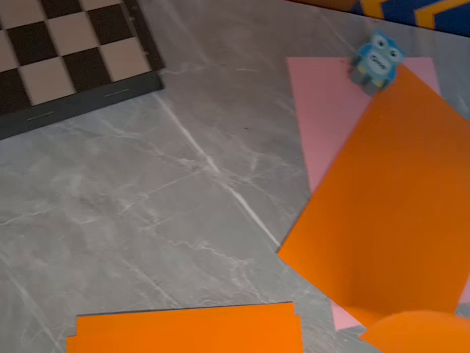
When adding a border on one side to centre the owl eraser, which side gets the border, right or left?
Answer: right
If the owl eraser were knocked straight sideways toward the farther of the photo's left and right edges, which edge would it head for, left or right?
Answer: left
